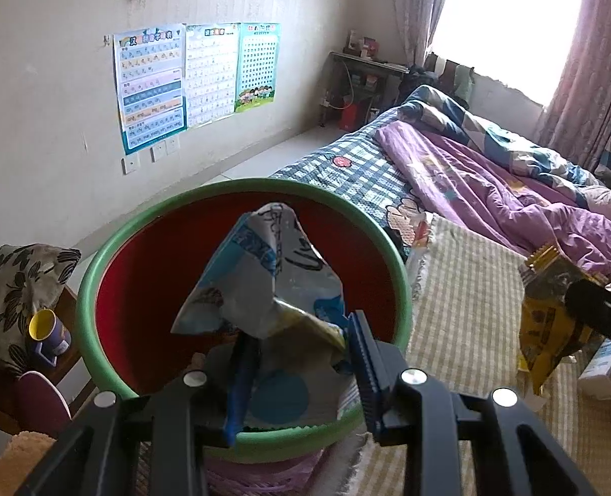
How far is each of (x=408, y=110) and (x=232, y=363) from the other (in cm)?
175.8

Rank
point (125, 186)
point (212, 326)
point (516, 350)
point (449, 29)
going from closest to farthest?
point (212, 326)
point (516, 350)
point (125, 186)
point (449, 29)

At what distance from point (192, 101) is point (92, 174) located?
25.58 inches

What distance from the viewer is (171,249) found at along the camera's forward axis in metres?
0.277

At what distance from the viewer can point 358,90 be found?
256.0 cm

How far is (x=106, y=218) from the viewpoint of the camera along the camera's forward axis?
50.79 inches

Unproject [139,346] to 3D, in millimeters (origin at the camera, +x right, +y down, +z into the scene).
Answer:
(-146, 88, 234)

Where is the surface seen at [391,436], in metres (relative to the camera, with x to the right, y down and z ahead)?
(0.021, 0.046, 0.063)

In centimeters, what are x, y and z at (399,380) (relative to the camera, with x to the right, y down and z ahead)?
(2.5, 3.6, 7.6)

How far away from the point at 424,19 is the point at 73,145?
8.729 ft

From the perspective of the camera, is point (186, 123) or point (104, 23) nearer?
point (104, 23)

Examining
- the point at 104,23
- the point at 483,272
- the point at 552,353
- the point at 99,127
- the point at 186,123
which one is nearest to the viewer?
the point at 552,353

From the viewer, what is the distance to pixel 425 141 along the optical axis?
55.18 inches

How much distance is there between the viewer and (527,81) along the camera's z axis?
6.118 ft

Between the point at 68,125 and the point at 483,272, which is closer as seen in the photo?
the point at 483,272

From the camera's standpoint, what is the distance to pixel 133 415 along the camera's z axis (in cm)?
6.3

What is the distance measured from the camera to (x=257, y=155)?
215.2 cm

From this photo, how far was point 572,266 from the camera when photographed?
10.4 centimetres

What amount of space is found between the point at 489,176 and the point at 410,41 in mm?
1739

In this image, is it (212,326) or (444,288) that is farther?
(444,288)

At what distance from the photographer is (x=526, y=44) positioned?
1678 millimetres

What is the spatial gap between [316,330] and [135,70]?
56.73 inches

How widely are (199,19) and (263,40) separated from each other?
54.2 cm
